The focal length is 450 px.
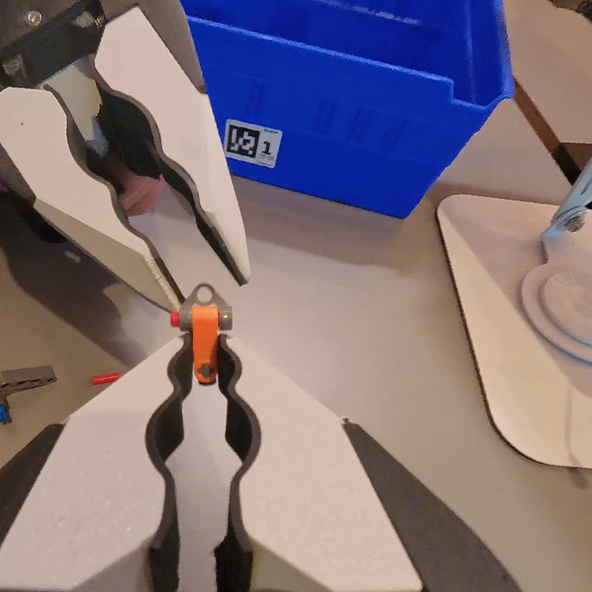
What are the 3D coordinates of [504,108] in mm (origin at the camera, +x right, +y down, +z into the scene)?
(193, -171, 538)

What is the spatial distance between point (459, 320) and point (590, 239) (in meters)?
0.151

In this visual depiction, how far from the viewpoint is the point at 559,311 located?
1.147ft

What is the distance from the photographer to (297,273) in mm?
328

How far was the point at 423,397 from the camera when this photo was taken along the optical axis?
0.289 meters

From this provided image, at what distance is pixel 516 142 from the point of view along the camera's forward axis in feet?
1.647

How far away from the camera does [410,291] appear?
0.345 meters

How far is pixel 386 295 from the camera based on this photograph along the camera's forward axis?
33.7 cm

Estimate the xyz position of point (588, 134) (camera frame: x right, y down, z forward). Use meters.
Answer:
(0.269, -0.141, 0.540)

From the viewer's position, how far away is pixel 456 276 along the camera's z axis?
0.361 meters

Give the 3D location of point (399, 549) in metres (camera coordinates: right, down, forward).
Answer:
(0.016, 0.040, 0.068)

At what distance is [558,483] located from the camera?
27.6 centimetres

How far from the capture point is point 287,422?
0.093 meters
